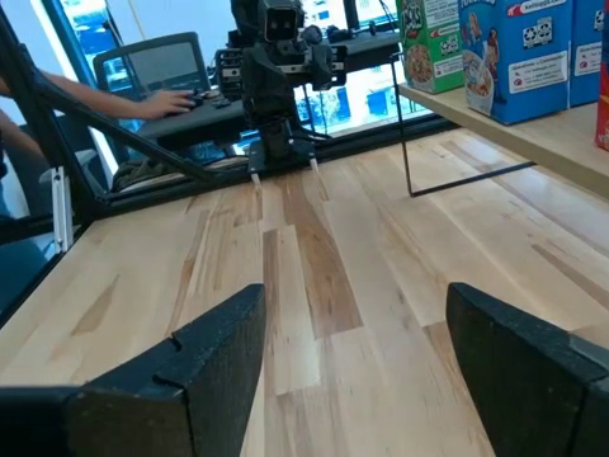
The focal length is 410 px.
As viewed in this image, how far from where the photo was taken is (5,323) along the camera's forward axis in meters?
0.505

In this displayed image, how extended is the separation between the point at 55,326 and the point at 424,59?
1.588 ft

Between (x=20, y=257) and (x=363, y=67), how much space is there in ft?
2.949

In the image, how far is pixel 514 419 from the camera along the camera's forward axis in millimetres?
73

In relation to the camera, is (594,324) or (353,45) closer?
(594,324)

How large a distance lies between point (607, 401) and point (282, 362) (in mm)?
304

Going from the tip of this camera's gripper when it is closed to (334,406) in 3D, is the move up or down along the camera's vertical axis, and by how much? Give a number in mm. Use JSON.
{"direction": "down", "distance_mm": 106}

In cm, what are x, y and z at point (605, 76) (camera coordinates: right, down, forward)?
(14.4, -7.2, 18.8)

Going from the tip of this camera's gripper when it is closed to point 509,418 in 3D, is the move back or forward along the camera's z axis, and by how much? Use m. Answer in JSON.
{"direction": "back", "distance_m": 0.034}

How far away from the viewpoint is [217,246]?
554mm

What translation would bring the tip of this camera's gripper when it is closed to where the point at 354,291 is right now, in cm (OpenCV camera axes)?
(3.3, 4.2, 28.7)

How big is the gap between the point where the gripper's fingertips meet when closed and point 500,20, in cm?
22.0

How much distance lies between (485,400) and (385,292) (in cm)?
30.4

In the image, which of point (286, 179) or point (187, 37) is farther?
point (187, 37)

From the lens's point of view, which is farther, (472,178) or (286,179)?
(286,179)

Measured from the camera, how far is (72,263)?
61.5 cm

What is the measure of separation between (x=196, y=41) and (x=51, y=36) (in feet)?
7.155

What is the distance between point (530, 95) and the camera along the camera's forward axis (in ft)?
0.844

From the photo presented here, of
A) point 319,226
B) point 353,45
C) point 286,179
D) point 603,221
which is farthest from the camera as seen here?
point 353,45

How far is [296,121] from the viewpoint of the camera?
76.4 cm

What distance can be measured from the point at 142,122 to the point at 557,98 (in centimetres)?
120.2

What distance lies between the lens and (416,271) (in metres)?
0.400

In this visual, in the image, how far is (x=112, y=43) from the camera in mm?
3237

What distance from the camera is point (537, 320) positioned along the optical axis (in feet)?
0.257

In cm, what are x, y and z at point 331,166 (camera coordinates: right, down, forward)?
(4.9, -10.8, 72.3)

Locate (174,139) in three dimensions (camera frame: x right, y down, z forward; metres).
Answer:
(-0.336, -0.232, 1.082)

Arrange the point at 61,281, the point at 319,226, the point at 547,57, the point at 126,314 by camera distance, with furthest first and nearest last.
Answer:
the point at 61,281 > the point at 319,226 > the point at 126,314 > the point at 547,57
